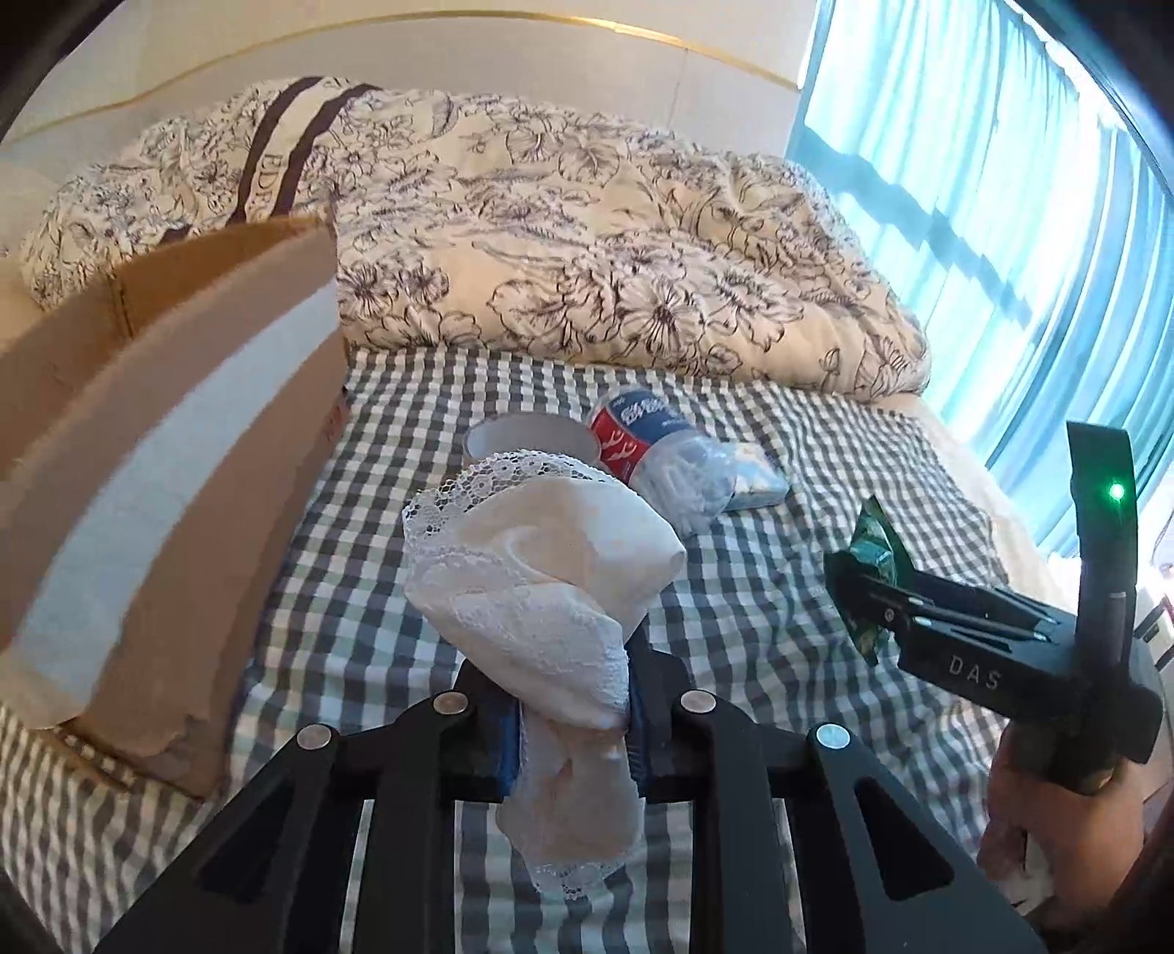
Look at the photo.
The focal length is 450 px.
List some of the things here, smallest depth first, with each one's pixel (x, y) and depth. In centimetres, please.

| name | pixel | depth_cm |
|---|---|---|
| crumpled plastic bottle | [687, 475] | 24.0 |
| floral quilt | [492, 222] | 42.7 |

